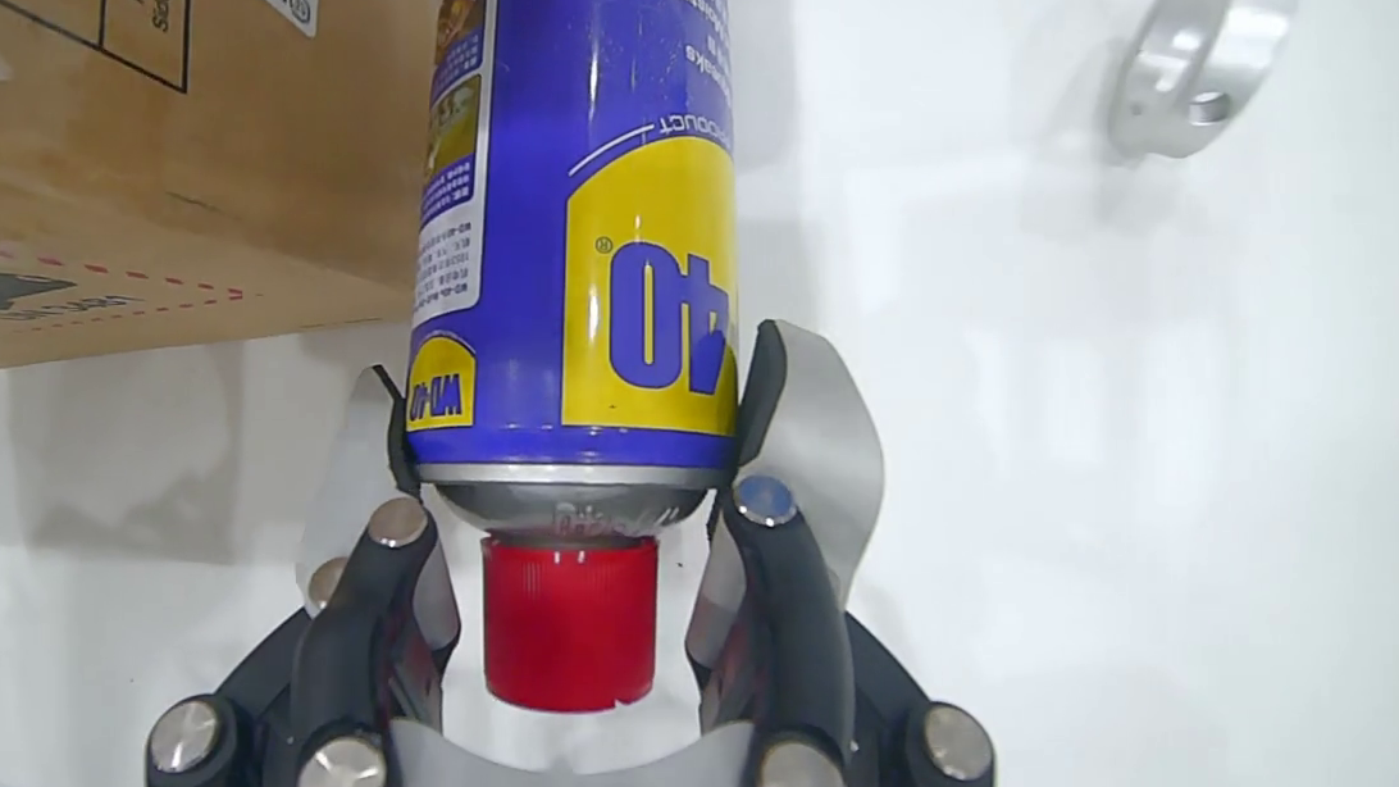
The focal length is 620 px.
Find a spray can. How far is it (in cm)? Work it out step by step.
Pixel: (588, 44)
Edge pixels: (423, 208), (732, 208)
Apparent span = 732 - 423 = 309 px
Actual span: about 5.4 cm
Depth = focal length * actual span / apparent span = 620 * 5.4 / 309 = 10.8 cm
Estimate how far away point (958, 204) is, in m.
0.173
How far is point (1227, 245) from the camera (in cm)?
15.5
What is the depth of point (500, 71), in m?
0.103
